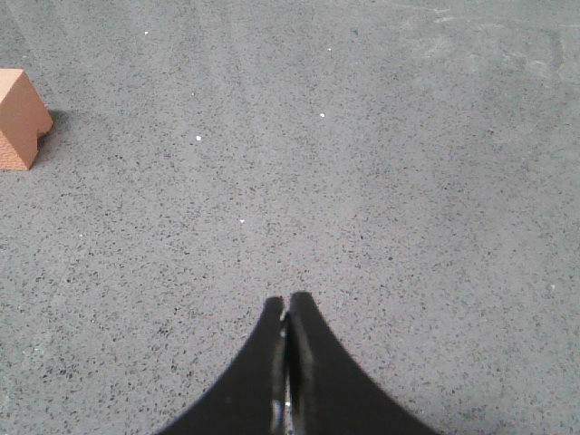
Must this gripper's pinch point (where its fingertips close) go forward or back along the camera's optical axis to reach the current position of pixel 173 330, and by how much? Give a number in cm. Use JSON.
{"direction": "forward", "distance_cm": 18.3}

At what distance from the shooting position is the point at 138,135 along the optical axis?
41.5 centimetres

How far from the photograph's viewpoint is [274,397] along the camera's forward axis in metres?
0.07

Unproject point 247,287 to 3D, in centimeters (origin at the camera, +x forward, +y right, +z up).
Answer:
(31.9, -2.8, -5.8)

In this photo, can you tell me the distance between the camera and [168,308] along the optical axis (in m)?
0.31

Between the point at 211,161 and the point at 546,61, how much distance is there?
37.9 cm

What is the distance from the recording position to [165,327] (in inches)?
11.85

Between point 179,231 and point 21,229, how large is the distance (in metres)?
0.12

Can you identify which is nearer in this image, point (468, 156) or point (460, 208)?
point (460, 208)

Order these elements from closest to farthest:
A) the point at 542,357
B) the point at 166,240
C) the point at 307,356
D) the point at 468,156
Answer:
the point at 307,356 → the point at 542,357 → the point at 166,240 → the point at 468,156

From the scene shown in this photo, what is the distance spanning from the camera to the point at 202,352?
0.954ft

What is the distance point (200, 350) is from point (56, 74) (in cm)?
34.7

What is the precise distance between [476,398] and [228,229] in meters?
0.20

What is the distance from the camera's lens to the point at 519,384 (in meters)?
0.28

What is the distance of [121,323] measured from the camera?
0.30 metres

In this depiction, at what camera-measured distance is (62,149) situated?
0.40m

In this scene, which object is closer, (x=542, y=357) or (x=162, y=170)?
(x=542, y=357)

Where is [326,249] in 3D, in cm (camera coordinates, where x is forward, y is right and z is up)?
(33.9, 3.0, -3.2)

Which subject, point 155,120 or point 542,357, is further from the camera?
point 155,120

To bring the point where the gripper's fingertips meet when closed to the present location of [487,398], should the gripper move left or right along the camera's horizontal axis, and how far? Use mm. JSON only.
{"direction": "right", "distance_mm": 119}

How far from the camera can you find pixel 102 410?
26.9 cm

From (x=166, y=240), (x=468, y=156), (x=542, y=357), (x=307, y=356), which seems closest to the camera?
(x=307, y=356)

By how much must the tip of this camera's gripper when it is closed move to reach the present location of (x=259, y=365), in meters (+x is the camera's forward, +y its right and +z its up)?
(-0.036, -0.008, 0.004)

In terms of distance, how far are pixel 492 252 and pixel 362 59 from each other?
258mm

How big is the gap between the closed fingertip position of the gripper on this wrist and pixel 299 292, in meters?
0.20

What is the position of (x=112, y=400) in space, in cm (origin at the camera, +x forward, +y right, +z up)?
(27.3, -10.6, -11.7)

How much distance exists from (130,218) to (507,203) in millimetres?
306
